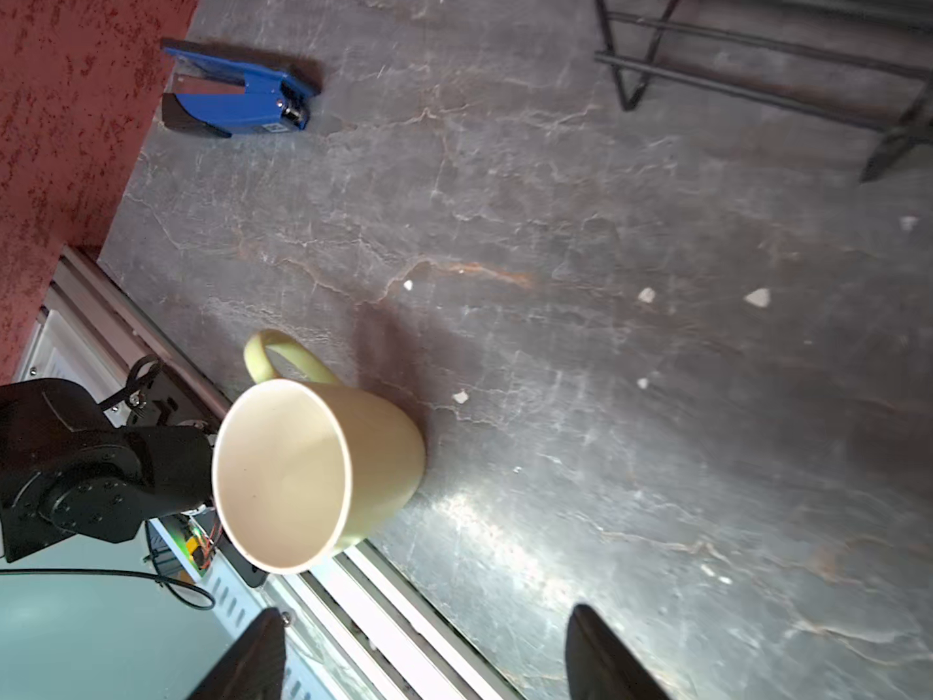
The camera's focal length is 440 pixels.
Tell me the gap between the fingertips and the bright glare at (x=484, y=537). 17.9 centimeters
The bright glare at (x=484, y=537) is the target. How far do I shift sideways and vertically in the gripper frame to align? right 4.2 centimeters, then down 11.0 centimeters
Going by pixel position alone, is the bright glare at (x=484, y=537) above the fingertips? yes
